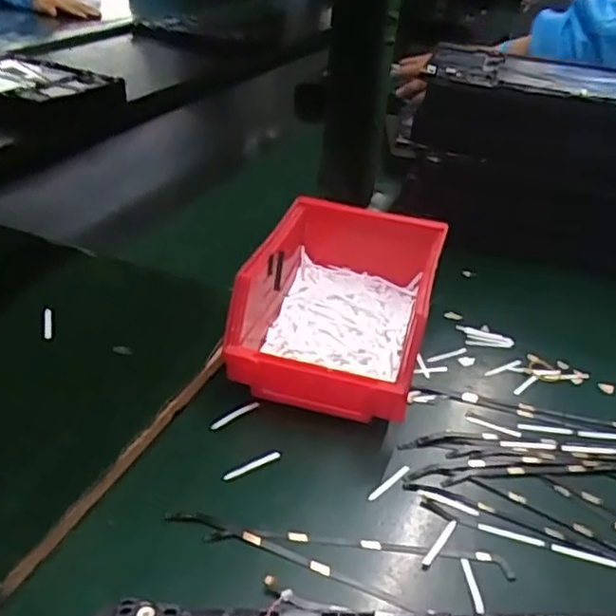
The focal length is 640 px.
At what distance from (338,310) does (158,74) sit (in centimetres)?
116.6

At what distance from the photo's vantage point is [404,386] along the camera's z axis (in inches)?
13.18

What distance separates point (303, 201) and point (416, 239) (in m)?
0.082

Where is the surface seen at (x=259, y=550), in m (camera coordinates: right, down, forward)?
(-0.022, 0.110, 0.291)

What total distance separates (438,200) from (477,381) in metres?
0.185

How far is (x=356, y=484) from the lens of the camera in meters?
0.328

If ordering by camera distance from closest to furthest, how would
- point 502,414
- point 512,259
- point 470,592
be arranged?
point 470,592 < point 502,414 < point 512,259

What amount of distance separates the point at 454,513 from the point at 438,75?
35.0 cm

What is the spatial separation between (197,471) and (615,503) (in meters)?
0.217

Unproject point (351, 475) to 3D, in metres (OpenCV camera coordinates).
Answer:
(0.023, 0.087, 0.333)

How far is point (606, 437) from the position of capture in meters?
0.368

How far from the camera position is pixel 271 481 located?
327 mm

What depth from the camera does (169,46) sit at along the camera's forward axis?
1345mm

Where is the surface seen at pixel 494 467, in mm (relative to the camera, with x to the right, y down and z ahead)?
(101, 86, 342)

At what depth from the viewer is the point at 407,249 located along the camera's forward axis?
1.432 ft

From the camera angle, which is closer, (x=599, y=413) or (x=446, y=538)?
(x=446, y=538)

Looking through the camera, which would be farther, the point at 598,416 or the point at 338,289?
the point at 338,289

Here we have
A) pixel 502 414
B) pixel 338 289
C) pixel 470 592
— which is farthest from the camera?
pixel 338 289

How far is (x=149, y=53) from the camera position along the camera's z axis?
4.484 ft

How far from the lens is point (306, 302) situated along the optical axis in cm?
41.6

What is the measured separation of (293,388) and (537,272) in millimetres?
272

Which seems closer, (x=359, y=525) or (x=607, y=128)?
(x=359, y=525)

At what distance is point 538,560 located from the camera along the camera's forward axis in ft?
0.974
